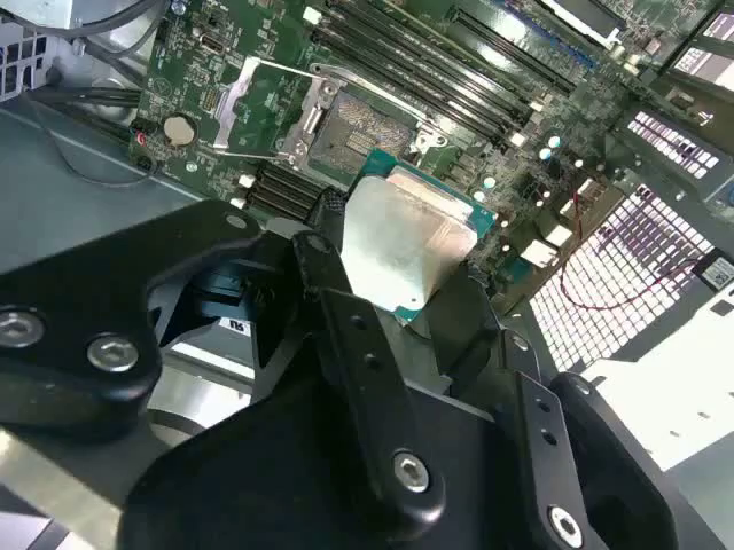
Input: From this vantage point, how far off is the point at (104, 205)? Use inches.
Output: 11.1 in
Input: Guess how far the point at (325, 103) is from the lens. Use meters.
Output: 0.295 m
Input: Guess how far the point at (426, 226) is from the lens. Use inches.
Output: 5.7 in
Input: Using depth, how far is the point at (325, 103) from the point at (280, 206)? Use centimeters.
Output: 8.5 cm
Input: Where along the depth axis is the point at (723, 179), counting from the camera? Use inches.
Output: 8.2 in
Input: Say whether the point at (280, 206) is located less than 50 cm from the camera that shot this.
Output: yes
